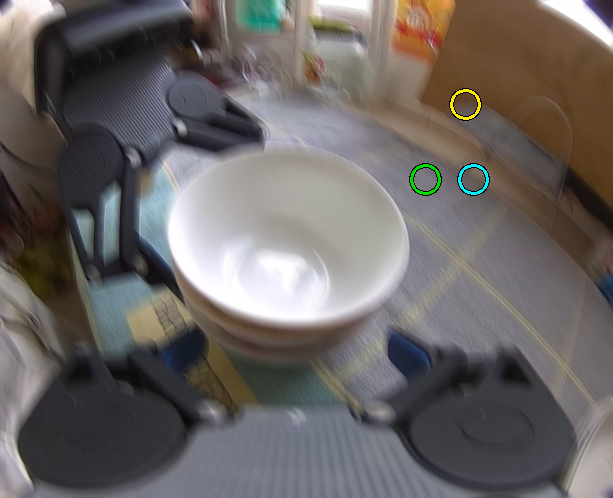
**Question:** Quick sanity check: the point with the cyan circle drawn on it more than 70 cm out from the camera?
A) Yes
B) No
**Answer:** B)

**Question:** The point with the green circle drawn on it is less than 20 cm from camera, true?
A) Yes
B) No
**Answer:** B)

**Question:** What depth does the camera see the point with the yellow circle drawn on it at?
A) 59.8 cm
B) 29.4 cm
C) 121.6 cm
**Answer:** B)

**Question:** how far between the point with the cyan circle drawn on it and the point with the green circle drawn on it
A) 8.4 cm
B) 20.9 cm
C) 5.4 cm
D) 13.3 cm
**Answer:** A)

